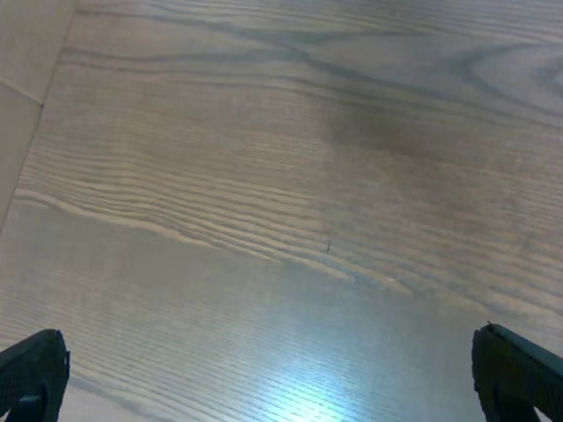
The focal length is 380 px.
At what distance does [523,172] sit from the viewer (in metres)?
0.38

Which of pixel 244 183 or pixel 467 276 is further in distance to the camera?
pixel 244 183

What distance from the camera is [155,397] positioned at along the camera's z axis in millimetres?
417

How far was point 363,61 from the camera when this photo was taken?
0.44 meters

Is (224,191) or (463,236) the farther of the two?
(224,191)

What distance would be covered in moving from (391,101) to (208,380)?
0.37 meters

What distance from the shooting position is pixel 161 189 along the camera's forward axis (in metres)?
0.46

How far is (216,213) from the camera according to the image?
443 millimetres

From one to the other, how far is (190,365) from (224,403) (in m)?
0.06

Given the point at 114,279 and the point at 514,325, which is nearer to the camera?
the point at 514,325

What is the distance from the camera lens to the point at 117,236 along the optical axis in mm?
463

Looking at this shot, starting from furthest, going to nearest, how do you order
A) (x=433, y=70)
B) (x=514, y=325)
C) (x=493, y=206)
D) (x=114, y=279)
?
1. (x=114, y=279)
2. (x=433, y=70)
3. (x=493, y=206)
4. (x=514, y=325)

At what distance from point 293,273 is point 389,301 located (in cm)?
10.3

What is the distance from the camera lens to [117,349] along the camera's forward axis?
436 mm

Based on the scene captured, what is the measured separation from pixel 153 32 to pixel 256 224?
0.998 ft

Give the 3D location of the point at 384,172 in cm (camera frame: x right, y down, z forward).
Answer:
(11.1, -4.1, 41.3)

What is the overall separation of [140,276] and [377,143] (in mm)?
312

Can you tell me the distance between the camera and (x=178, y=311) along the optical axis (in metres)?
0.43

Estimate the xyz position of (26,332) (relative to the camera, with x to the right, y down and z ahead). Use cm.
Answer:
(-31.3, 14.9, 46.4)

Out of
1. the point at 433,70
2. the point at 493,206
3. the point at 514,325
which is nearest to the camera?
the point at 514,325

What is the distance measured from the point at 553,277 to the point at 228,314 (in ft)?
1.08

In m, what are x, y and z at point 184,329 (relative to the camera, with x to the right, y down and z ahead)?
(-0.108, 0.133, 0.425)

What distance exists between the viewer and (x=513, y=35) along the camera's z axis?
0.41 m
